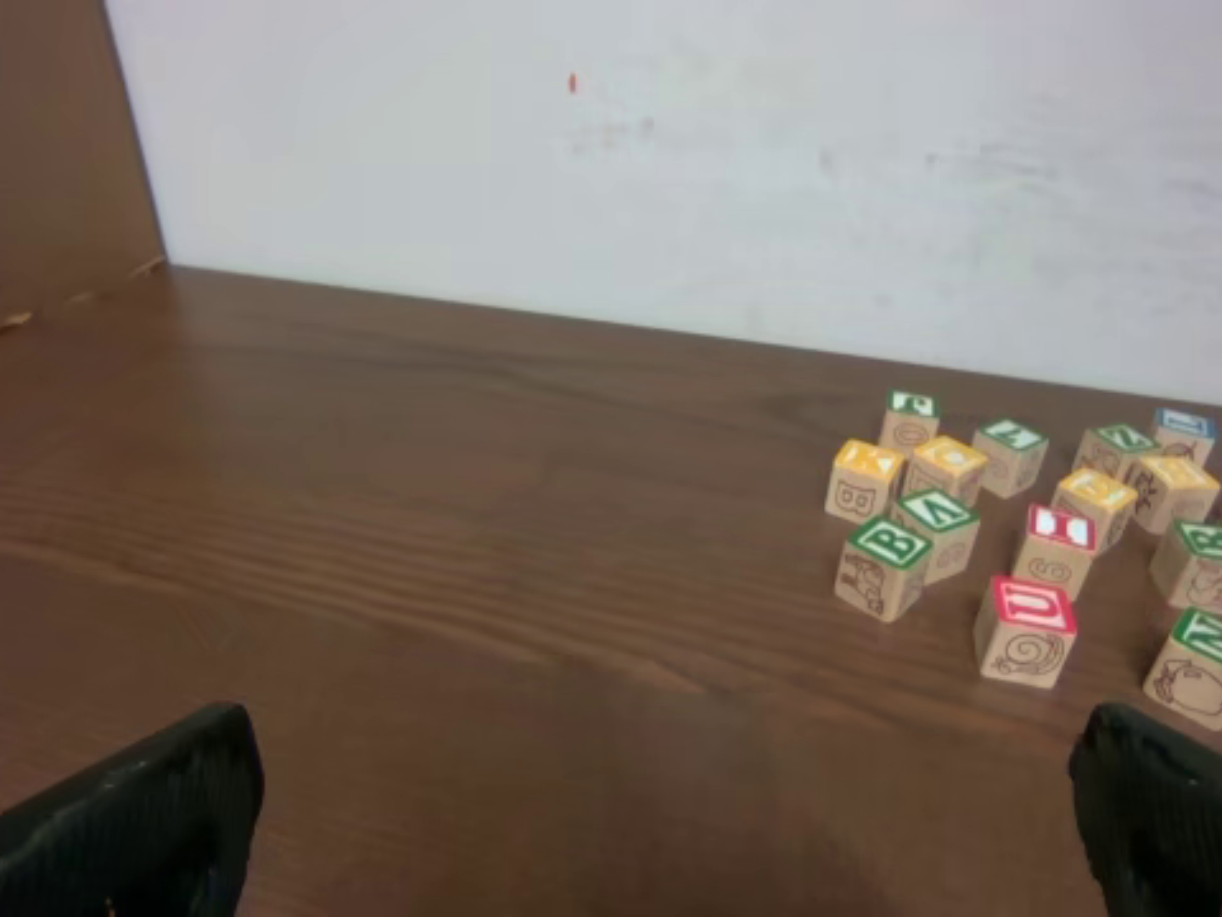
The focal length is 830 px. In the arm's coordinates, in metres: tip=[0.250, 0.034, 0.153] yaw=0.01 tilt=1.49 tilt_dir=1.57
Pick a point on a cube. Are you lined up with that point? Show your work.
Cube: pixel (935, 518)
Where the gripper would land if lowered vertically: below the picture
Offset right in the picture ≈ 0.138 m
Offset up in the picture ≈ 0.250 m
Picture right, in the arm's axes = (cos(yaw), sin(yaw)) = (cos(0.01), sin(0.01)) = (1.000, 0.010)
Picture up, in the arm's axes = (-sin(yaw), cos(yaw)) = (-0.010, 1.000)
Move = offset right × picture right + offset up × picture up = 0.138 × (1.000, 0.010) + 0.250 × (-0.010, 1.000) = (0.136, 0.251) m
Goal = tip + move = (0.250, 0.034) + (0.136, 0.251) = (0.386, 0.285) m
Distance to move = √(0.136² + 0.251²) = 0.285 m
Lined up (within 0.02 m)? 0.285 ≥ 0.02, so no
